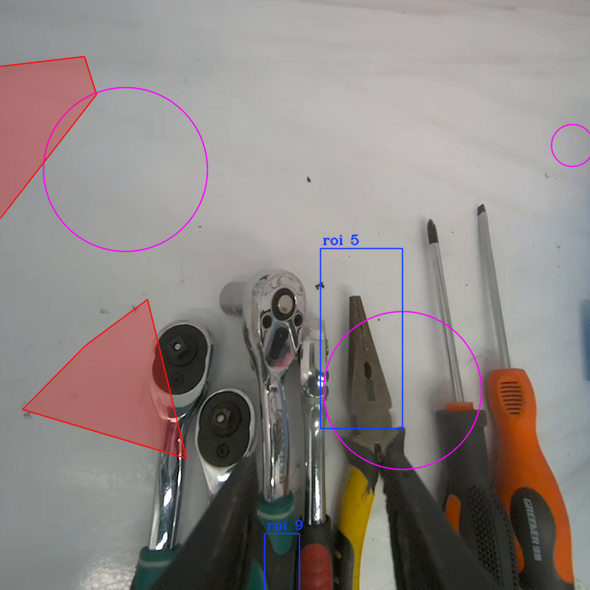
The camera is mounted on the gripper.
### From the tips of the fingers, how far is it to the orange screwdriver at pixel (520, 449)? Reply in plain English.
approx 13.2 centimeters

